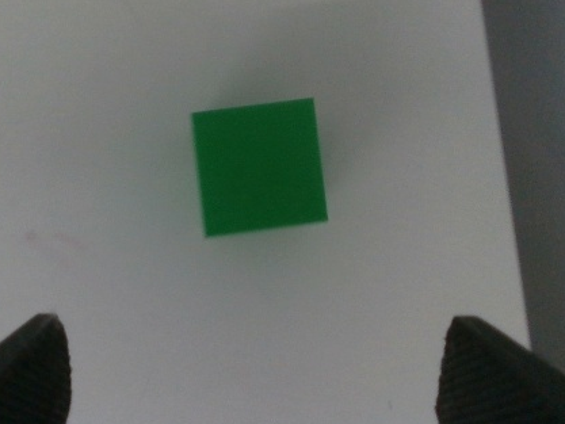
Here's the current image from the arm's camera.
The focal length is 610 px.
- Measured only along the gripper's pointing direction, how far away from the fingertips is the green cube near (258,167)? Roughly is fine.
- 0.13 meters more.
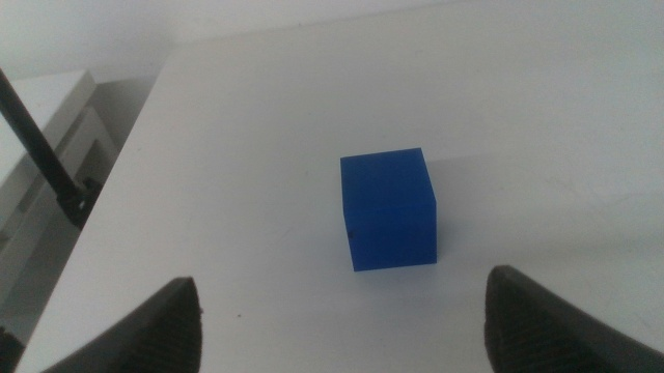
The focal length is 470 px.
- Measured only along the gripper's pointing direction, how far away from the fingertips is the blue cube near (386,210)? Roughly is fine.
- 0.11 meters more.
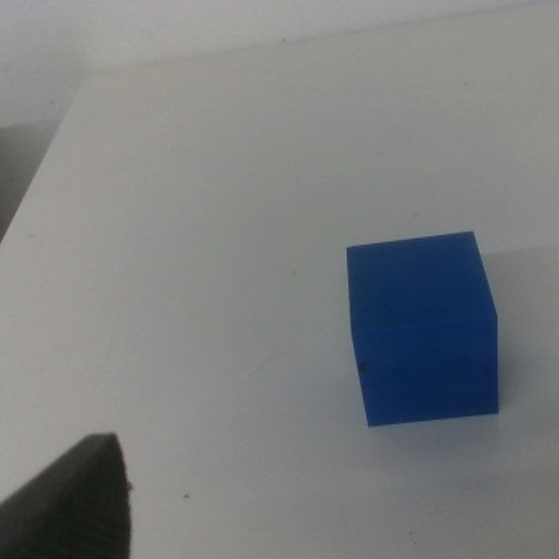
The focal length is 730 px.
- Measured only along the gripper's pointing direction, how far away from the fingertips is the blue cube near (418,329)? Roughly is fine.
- 0.11 meters more.
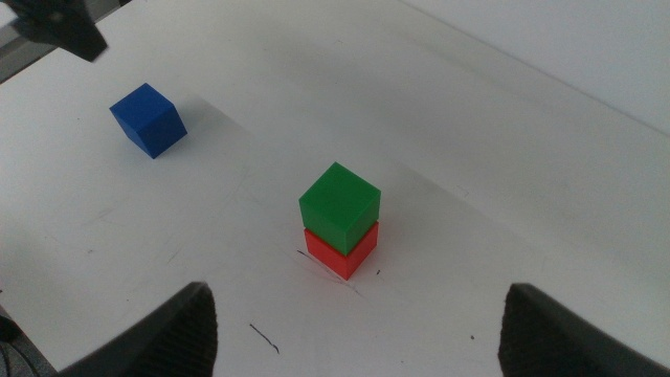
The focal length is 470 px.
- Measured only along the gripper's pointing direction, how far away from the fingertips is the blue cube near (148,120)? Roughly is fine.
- 0.40 meters more.
